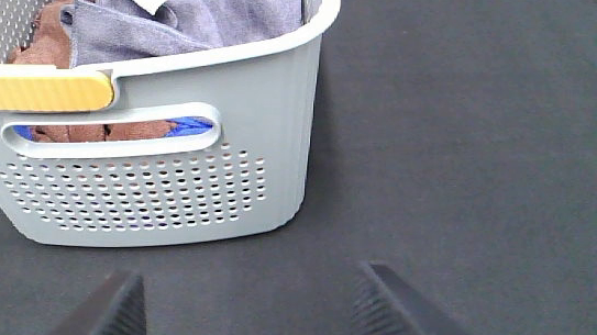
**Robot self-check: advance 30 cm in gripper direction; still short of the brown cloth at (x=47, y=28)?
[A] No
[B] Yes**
B

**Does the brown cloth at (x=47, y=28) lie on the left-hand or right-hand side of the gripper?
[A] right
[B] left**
B

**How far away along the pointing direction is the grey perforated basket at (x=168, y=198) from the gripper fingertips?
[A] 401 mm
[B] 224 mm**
B

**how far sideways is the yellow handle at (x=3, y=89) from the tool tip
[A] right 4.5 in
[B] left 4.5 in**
B

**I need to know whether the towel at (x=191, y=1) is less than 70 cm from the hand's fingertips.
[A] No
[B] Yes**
B

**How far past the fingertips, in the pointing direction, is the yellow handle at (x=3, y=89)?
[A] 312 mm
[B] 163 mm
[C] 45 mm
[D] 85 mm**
B

